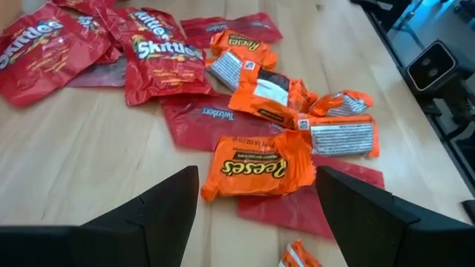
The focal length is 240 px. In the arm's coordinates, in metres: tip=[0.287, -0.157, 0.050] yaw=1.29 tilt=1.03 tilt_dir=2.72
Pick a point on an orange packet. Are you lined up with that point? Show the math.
Orange packet: pixel (261, 165)
Spot straight below the gripper: (235, 219)
Gap right in the image ≈ 0.014 m
Gap up in the image ≈ 0.031 m
Image right, in the arm's axes = (cos(yaw), sin(yaw)) = (cos(1.29), sin(1.29)) = (0.277, 0.961)
Image up, in the arm's axes = (-sin(yaw), cos(yaw)) = (-0.961, 0.277)
Move = gap right · image right + gap up · image up = 0.014 · (0.277, 0.961) + 0.031 · (-0.961, 0.277) = (-0.026, 0.022) m
Goal = tip + move = (0.287, -0.157) + (-0.026, 0.022) = (0.261, -0.135) m
Length of the move = √((-0.026)² + 0.022²) = 0.034 m
Lined up (within 0.02 m)? 0.034 ≥ 0.02, so no
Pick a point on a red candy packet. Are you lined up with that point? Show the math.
Red candy packet: pixel (254, 25)
Spot straight below the gripper: (235, 219)
Gap right in the image ≈ 0.019 m
Gap up in the image ≈ 0.228 m
Image right, in the arm's axes = (cos(yaw), sin(yaw)) = (cos(1.29), sin(1.29)) = (0.277, 0.961)
Image up, in the arm's axes = (-sin(yaw), cos(yaw)) = (-0.961, 0.277)
Move = gap right · image right + gap up · image up = 0.019 · (0.277, 0.961) + 0.228 · (-0.961, 0.277) = (-0.214, 0.081) m
Goal = tip + move = (0.287, -0.157) + (-0.214, 0.081) = (0.073, -0.076) m
Length of the move = √((-0.214)² + 0.081²) = 0.229 m
Lined up (within 0.02 m)? 0.229 ≥ 0.02, so no
